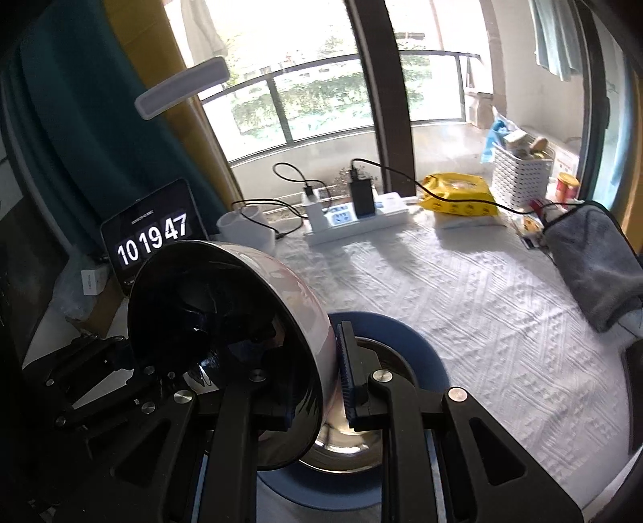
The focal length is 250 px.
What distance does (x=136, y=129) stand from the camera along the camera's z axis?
0.311 meters

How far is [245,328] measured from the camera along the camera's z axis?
0.132 meters

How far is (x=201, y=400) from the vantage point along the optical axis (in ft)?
0.229

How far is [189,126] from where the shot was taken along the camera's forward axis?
1.115 feet

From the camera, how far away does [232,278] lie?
0.128 m

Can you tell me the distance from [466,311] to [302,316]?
259 millimetres

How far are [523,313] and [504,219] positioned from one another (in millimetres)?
202

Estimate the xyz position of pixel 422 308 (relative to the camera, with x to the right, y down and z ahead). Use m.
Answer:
(0.131, 0.057, 0.287)

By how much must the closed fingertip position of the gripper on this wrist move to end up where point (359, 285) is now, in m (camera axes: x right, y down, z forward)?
(0.058, -0.005, 0.213)

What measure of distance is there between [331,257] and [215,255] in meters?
0.288

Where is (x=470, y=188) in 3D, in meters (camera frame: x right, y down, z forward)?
(0.250, -0.123, 0.337)

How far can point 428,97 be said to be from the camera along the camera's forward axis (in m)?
1.540

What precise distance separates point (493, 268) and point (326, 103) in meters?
1.773

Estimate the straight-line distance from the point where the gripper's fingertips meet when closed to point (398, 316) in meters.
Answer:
0.190

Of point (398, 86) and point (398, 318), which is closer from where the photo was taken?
point (398, 318)

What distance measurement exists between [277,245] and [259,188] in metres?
1.623

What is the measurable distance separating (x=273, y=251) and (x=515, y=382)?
415mm

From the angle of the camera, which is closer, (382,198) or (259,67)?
(382,198)

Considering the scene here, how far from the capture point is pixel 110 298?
404mm

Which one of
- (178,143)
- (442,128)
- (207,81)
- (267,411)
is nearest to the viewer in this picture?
(267,411)

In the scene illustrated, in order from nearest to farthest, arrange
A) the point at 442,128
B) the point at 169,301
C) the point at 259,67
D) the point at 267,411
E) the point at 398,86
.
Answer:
1. the point at 267,411
2. the point at 169,301
3. the point at 398,86
4. the point at 259,67
5. the point at 442,128

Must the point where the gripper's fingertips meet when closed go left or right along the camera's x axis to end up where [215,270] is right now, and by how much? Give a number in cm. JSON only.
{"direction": "left", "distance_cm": 5.6}

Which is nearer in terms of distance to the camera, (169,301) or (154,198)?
(169,301)

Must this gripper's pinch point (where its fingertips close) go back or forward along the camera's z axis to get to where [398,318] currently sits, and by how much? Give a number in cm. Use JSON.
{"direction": "forward", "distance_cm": 15.9}

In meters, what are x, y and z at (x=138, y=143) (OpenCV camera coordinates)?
(-0.339, -0.226, 0.337)

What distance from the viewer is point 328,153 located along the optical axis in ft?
5.805

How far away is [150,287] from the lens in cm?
11.3
